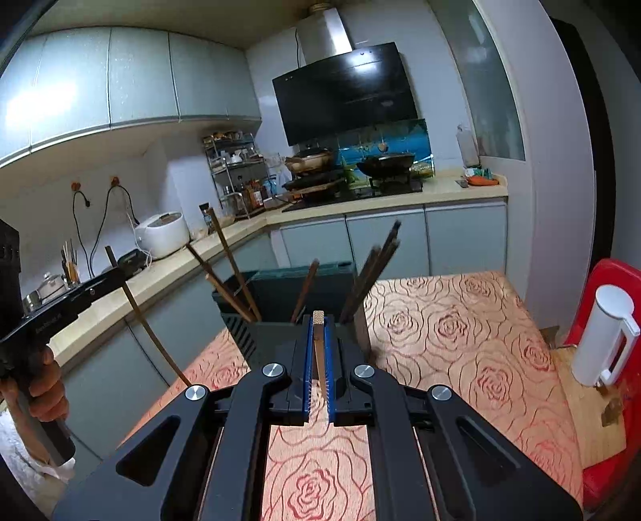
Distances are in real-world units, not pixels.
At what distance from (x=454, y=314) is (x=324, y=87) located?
145.3 centimetres

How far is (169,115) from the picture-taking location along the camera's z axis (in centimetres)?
91.0

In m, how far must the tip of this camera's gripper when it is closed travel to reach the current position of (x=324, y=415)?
0.232

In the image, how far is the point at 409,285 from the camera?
534mm

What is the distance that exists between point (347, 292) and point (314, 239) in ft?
3.049

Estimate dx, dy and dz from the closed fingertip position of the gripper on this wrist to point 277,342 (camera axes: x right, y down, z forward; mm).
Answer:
(-59, 77, 209)

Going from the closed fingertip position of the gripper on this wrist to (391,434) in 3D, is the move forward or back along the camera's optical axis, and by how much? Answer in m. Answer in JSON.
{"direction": "back", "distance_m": 0.083}

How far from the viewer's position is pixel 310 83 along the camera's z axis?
4.089 feet

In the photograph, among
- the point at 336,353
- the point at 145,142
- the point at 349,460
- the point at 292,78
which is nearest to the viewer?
the point at 336,353

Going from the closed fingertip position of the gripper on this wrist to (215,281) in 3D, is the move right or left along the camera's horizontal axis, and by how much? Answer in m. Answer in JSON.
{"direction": "left", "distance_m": 0.133}

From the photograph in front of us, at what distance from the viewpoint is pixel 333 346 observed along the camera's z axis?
9.3 centimetres

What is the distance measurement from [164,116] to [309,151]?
82.7cm

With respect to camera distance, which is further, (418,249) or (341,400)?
(418,249)

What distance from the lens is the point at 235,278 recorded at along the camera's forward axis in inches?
15.76

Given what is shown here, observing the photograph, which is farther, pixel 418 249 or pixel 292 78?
pixel 292 78

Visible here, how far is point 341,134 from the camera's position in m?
1.449

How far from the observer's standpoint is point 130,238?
3.683 feet

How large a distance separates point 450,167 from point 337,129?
739 mm

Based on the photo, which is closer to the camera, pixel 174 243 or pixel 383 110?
pixel 174 243

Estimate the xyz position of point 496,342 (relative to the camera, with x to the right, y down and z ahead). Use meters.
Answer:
(0.283, 0.126, 0.303)

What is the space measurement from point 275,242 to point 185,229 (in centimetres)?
49.9

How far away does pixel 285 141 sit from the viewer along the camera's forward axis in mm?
1615

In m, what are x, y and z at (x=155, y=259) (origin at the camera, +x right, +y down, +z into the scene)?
(-0.842, -0.017, 1.075)

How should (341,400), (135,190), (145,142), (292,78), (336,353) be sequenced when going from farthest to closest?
(292,78) → (135,190) → (145,142) → (336,353) → (341,400)

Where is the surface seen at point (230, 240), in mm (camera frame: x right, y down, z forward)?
(-392, -101, 1047)

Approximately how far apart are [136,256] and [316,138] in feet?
4.083

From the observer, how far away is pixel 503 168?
0.769m
